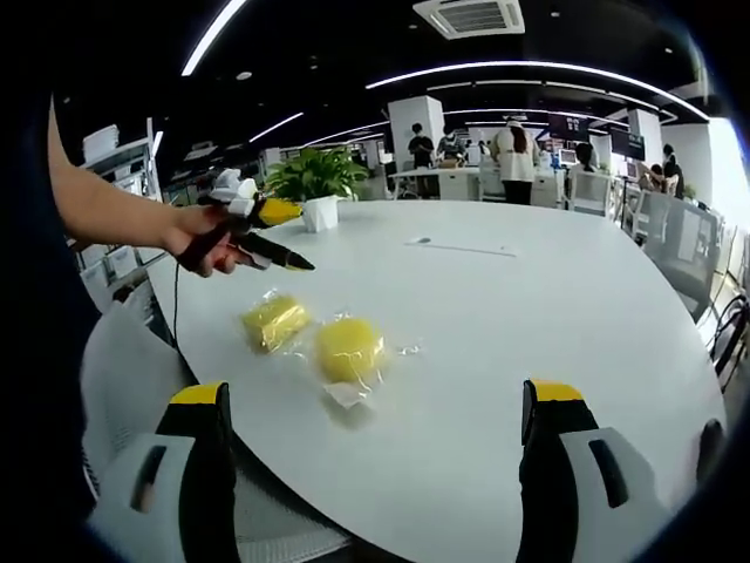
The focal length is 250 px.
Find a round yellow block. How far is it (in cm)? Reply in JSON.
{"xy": [349, 351], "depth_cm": 26.2}
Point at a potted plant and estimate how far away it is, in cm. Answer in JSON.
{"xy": [313, 178], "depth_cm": 77.0}
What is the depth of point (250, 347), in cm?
34.6
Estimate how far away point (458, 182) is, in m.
2.973
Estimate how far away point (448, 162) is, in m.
3.650
